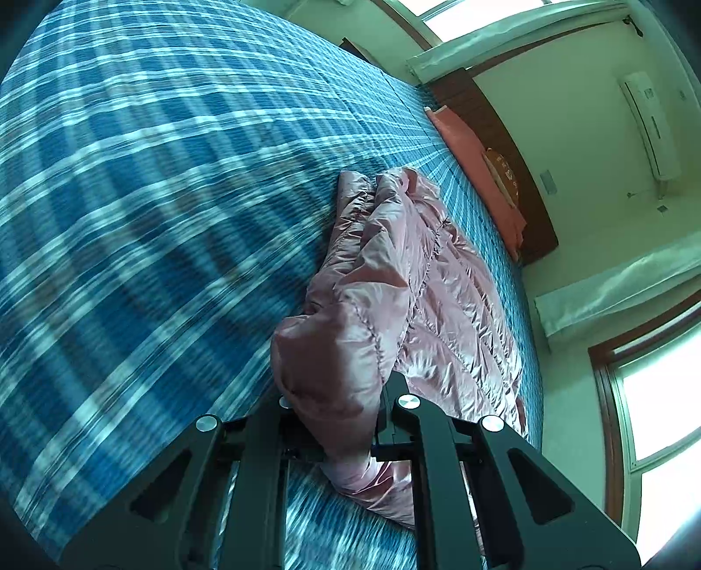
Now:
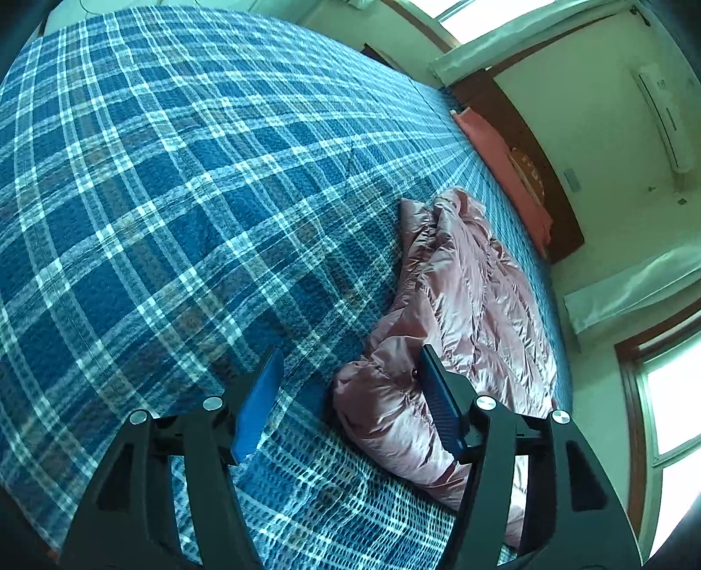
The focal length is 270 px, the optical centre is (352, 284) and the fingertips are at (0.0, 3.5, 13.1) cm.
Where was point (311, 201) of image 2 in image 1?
[204, 169]
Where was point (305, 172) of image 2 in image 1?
[206, 141]
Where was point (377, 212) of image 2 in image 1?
[292, 186]
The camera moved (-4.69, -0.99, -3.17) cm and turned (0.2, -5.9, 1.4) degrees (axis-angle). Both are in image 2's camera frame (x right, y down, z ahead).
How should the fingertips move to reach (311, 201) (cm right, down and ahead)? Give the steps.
Same point in image 1: (204, 169)
Lens distortion: too large to triangulate
Estimated depth ≈ 16.7 cm
Right of the camera ≈ -2.6 cm
Down from the camera ≈ -5.4 cm
From the fingertips = (right, down, depth) − fingertips = (-2.6, -5.4, 16.7) − (0.0, 3.5, 13.1) = (-2.6, -8.9, 3.6) cm
Between the fingers? no
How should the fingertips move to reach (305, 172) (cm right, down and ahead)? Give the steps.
Same point in image 1: (206, 141)
Lens distortion: too large to triangulate
Estimated depth ≈ 17.2 cm
Right of the camera ≈ -3.2 cm
Down from the camera ≈ -7.6 cm
From the fingertips = (right, down, depth) − fingertips = (-3.2, -7.6, 17.2) − (0.0, 3.5, 13.1) = (-3.2, -11.1, 4.1) cm
Between the fingers? no
